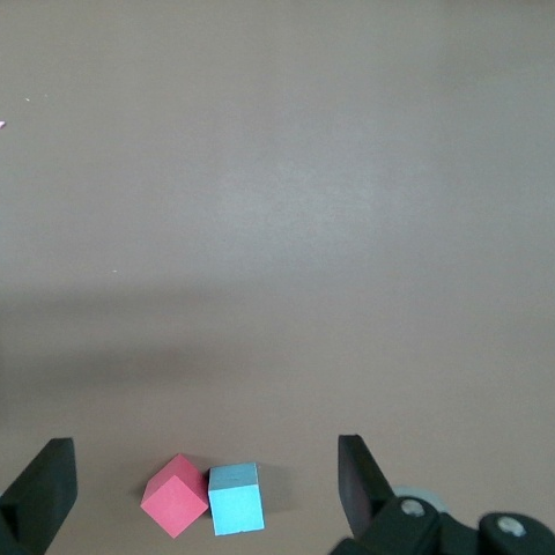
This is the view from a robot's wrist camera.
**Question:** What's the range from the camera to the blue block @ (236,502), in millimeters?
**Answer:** 546 mm.

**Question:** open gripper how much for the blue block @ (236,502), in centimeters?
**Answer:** 6.4 cm.

